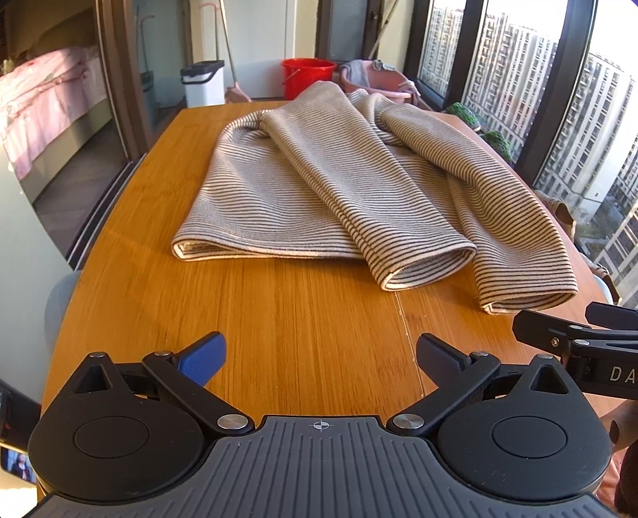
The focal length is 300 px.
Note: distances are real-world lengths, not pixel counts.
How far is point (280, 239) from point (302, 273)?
31 mm

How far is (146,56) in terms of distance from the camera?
1223mm

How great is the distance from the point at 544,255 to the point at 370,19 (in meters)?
2.006

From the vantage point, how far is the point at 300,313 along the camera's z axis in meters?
0.196

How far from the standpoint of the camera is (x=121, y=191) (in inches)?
37.88

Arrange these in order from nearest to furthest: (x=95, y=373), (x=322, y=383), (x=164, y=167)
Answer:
(x=95, y=373) < (x=322, y=383) < (x=164, y=167)

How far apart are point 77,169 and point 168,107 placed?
707 mm

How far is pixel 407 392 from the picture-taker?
6.44 inches

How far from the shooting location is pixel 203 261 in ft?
0.716

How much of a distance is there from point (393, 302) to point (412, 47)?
82.27 inches

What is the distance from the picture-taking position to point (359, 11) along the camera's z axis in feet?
4.609

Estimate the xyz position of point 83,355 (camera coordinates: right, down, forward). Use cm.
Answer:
(-16.9, 6.6, 15.4)

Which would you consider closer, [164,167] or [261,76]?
[164,167]

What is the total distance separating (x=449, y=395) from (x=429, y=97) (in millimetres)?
1869

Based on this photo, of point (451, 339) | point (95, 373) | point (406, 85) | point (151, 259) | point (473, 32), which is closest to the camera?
point (95, 373)

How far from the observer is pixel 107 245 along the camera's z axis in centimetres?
22.1

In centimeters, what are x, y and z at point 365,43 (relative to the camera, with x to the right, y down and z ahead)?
(30.0, -145.1, 156.3)

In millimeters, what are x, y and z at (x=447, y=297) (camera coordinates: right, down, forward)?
(97, 27, 212)

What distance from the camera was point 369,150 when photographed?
0.983 ft

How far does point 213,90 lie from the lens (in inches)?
51.12

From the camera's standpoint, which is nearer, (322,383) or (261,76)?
(322,383)

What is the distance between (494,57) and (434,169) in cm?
118.4

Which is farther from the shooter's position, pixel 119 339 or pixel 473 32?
pixel 473 32
